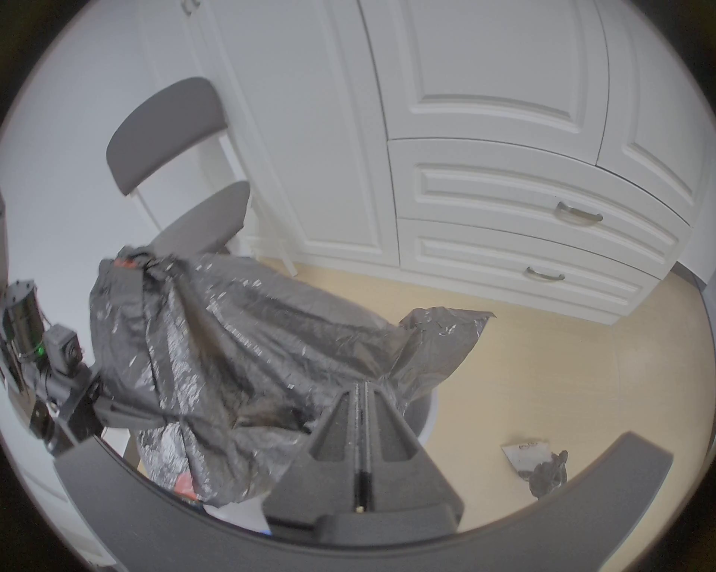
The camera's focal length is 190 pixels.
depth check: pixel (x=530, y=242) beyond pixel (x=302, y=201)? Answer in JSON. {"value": false}
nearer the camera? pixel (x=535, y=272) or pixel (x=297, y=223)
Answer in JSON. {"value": "pixel (x=535, y=272)"}
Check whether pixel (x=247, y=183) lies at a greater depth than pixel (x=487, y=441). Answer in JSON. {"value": true}
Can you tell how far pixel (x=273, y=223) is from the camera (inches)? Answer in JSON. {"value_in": 26.8}
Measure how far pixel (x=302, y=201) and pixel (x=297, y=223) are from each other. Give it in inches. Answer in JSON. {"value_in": 4.3}
